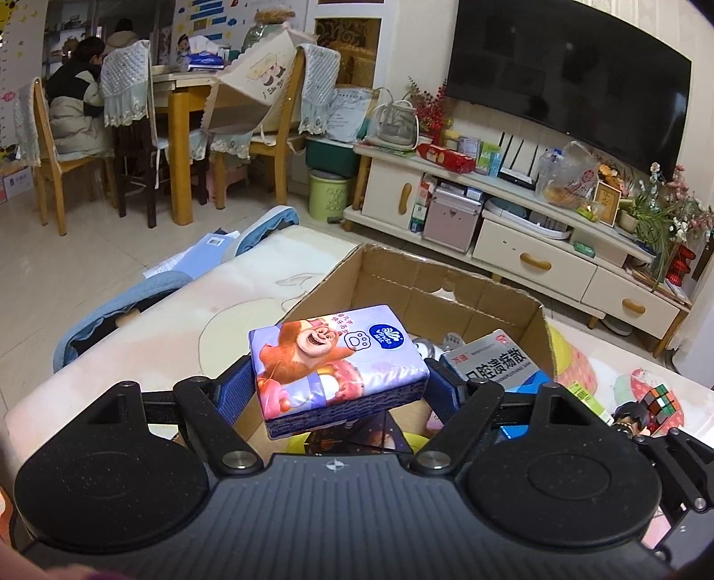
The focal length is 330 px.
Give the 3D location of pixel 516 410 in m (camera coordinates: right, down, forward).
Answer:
(0.055, 0.039, 0.088)

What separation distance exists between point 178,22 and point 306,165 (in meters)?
1.634

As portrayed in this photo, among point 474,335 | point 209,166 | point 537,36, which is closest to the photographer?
point 474,335

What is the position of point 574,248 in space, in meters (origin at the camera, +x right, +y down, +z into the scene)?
(0.898, -0.139, 1.038)

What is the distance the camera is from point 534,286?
115.8cm

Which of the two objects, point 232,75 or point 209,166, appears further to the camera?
point 209,166

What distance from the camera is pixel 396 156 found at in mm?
1237

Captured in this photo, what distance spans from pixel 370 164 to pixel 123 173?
3.703ft

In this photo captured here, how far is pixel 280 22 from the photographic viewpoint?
129.2 centimetres

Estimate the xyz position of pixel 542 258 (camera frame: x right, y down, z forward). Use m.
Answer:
(0.769, -0.103, 1.097)

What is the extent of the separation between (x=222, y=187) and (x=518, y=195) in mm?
1304

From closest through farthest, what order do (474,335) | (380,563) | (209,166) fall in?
(380,563) < (474,335) < (209,166)

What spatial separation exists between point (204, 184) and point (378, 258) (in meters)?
1.417

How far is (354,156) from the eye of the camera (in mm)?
1366

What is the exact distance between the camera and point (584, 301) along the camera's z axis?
1066 millimetres

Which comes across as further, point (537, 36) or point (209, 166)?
point (209, 166)

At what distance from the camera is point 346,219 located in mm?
1494

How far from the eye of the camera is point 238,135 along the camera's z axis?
4.326ft

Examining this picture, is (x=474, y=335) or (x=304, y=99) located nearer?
(x=474, y=335)

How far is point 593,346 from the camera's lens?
0.393 m

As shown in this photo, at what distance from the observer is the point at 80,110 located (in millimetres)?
1005

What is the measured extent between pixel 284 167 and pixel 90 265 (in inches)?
35.89

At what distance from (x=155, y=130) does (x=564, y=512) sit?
1449 millimetres
